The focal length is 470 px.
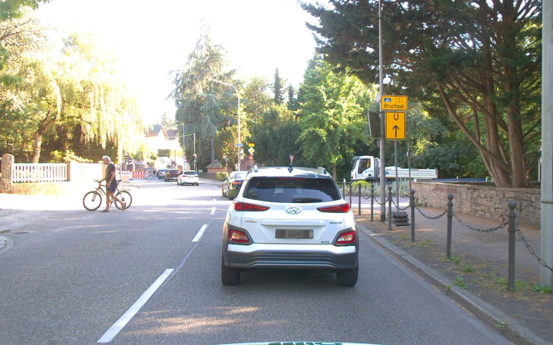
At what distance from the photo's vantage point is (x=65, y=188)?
22.5m

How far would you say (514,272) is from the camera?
21.4ft

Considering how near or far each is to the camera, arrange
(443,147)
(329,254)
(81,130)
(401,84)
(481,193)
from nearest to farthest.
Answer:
(329,254) → (481,193) → (401,84) → (81,130) → (443,147)

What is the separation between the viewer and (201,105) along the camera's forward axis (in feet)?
256

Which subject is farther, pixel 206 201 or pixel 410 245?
pixel 206 201

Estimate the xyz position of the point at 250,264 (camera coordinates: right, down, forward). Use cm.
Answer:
(-36, 106, 546)

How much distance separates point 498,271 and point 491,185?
827 centimetres

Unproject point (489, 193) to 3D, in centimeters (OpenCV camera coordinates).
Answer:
(609, 66, 1357)

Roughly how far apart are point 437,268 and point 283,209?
9.53ft

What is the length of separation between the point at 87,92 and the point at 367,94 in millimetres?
40875

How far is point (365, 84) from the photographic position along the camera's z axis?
1888cm

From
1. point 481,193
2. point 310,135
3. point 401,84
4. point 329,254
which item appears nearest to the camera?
point 329,254

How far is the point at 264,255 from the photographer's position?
5.42m

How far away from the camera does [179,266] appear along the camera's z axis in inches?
286

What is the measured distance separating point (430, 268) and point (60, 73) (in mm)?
21007

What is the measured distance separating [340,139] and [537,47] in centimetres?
3933

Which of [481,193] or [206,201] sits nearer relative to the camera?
[481,193]

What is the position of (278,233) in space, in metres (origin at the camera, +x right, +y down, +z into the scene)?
(-0.02, 0.72, 5.47)

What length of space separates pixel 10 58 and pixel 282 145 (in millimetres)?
39855

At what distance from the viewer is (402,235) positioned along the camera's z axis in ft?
34.7

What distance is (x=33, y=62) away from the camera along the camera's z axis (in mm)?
22190

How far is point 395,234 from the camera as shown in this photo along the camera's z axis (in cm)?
1064

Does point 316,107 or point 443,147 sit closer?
point 443,147
